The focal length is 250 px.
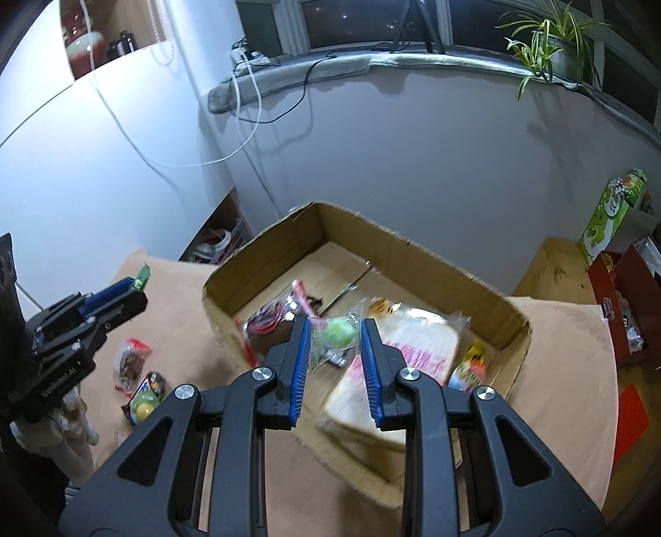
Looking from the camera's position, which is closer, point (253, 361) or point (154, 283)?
point (253, 361)

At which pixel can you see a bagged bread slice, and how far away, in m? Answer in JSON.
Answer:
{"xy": [413, 343], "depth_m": 0.178}

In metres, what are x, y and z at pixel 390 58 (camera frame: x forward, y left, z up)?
(0.368, -0.113, 0.394)

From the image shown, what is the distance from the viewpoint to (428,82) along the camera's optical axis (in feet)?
1.276

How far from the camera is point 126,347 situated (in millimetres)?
243

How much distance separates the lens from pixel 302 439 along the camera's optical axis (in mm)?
131

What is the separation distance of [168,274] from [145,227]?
22.4cm

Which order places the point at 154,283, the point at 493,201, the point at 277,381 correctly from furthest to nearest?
the point at 493,201, the point at 154,283, the point at 277,381

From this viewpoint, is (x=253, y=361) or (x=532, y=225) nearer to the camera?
(x=253, y=361)

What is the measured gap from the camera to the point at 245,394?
0.068 m

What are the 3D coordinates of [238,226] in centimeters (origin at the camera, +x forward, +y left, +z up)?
(83.5, 32.4, 12.0)

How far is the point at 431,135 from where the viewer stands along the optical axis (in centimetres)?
47.6

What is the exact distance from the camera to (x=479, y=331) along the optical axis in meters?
0.203

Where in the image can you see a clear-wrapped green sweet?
(340, 332)

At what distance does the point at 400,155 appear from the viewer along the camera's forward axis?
53.7 cm

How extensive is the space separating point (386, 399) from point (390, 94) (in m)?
0.541

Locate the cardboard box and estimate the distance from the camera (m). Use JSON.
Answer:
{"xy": [474, 289], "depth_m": 0.186}

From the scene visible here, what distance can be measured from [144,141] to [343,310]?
0.559 m

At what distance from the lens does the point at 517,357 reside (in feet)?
0.466

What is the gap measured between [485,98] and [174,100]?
0.715 m
